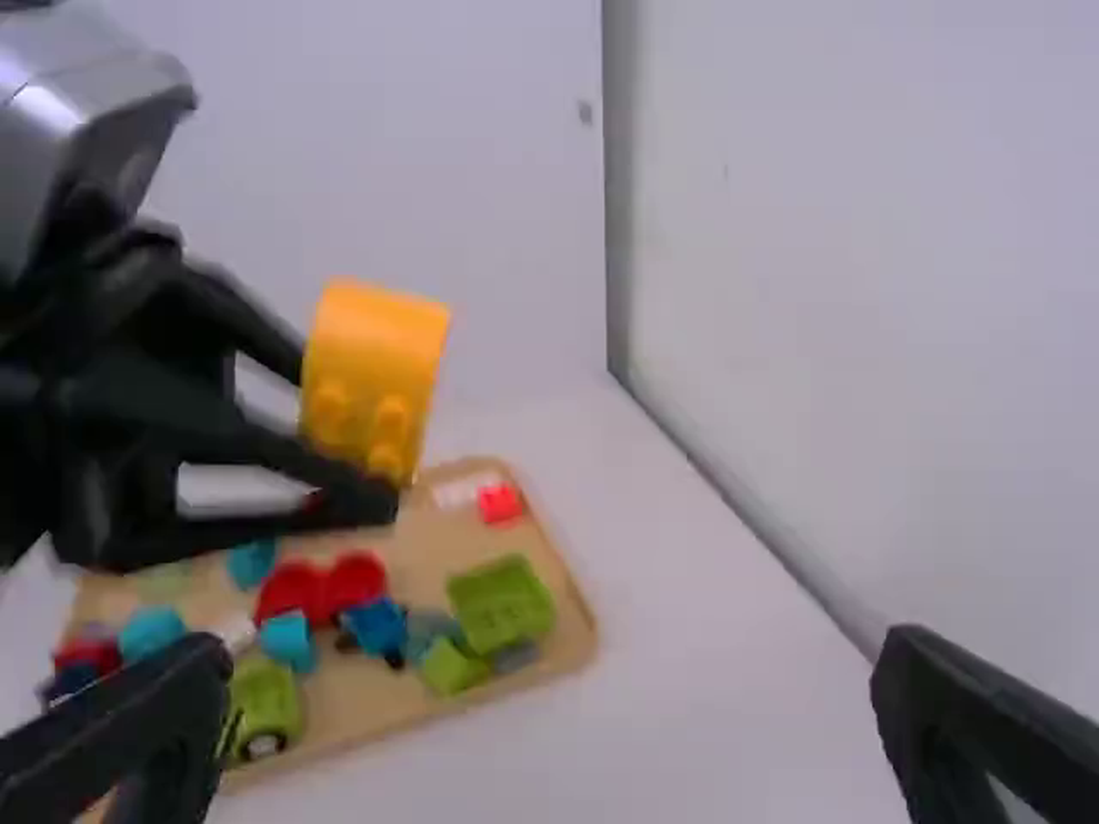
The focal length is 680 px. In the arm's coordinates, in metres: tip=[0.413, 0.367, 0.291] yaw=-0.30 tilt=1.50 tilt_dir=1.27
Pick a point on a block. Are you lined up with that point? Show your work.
Block: at (284, 634)
Going straight down, the gripper lands: below the picture
Error right in the picture ≈ -0.202 m
Error up in the picture ≈ 0.268 m
Picture right, in the arm's axes = (cos(yaw), sin(yaw)) = (cos(-0.30), sin(-0.30)) = (0.955, -0.296)
Picture up, in the arm's axes = (-sin(yaw), cos(yaw)) = (0.296, 0.955)
Move = error right * picture right + error up * picture up = -0.202 * (0.955, -0.296) + 0.268 * (0.296, 0.955) = (-0.114, 0.316) m
Target = tip + move = (0.413, 0.367) + (-0.114, 0.316) = (0.299, 0.683) m
Length of the move = sqrt((-0.114)^2 + 0.316^2) = 0.336 m
Lined up (within 0.02 m)? 0.336 >= 0.02, so no
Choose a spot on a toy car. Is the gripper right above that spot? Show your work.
Toy car: at (265, 696)
Going straight down, the gripper lands: below the picture
Error right in the picture ≈ -0.202 m
Error up in the picture ≈ 0.224 m
Picture right, in the arm's axes = (cos(yaw), sin(yaw)) = (cos(-0.30), sin(-0.30)) = (0.955, -0.296)
Picture up, in the arm's axes = (-sin(yaw), cos(yaw)) = (0.296, 0.955)
Move = error right * picture right + error up * picture up = -0.202 * (0.955, -0.296) + 0.224 * (0.296, 0.955) = (-0.127, 0.274) m
Target = tip + move = (0.413, 0.367) + (-0.127, 0.274) = (0.286, 0.641) m
Length of the move = sqrt((-0.127)^2 + 0.274^2) = 0.302 m
Lined up (within 0.02 m)? 0.302 >= 0.02, so no
